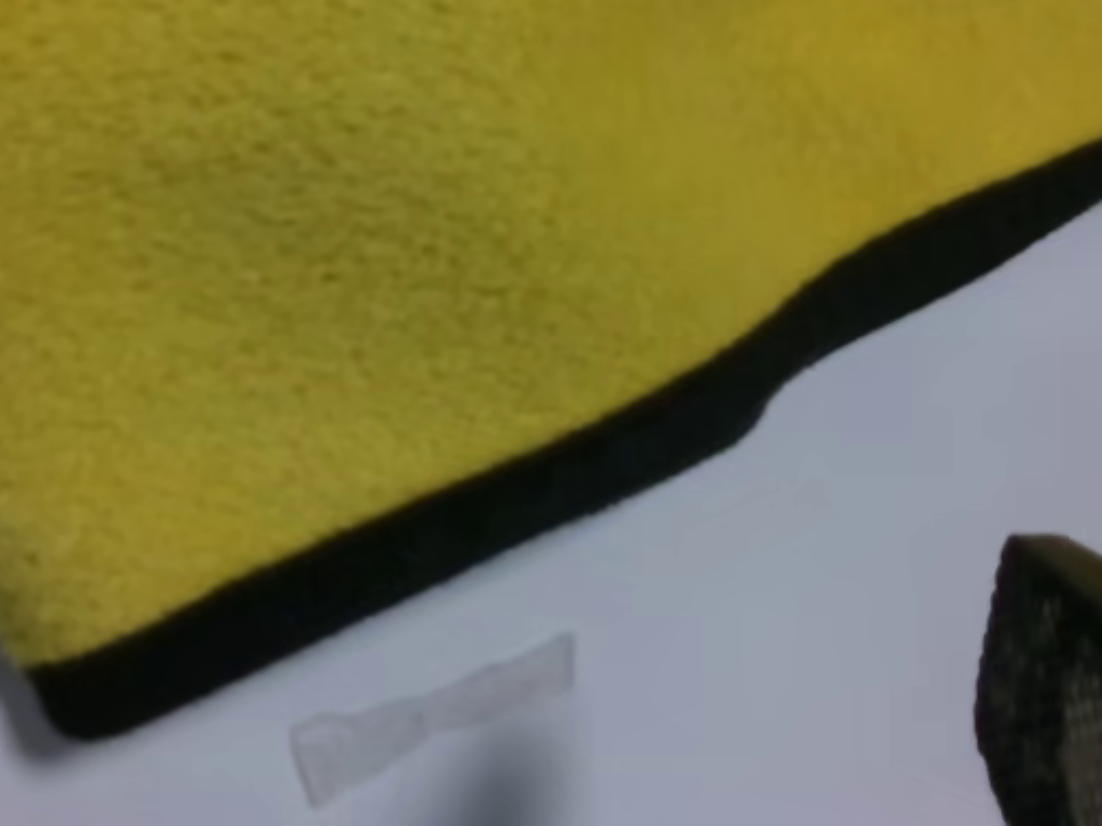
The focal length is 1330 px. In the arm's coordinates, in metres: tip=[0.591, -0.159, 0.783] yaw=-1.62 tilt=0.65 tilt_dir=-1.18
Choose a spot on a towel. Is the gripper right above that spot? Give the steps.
Towel: at (598, 457)
Where the gripper would land: (343, 575)
Error right in the picture ≈ 0.031 m
Error up in the picture ≈ 0.009 m
Picture right, in the arm's axes = (cos(yaw), sin(yaw)) = (cos(-1.62), sin(-1.62)) = (-0.049, -0.999)
Picture up, in the arm's axes = (-sin(yaw), cos(yaw)) = (0.999, -0.049)
Move = error right × picture right + error up × picture up = 0.031 × (-0.049, -0.999) + 0.009 × (0.999, -0.049) = (0.007, -0.031) m
Target = tip + move = (0.591, -0.159) + (0.007, -0.031) = (0.598, -0.190) m
Distance to move = √(0.007² + (-0.031)²) = 0.032 m
Lined up (within 0.02 m)? 0.032 ≥ 0.02, so no
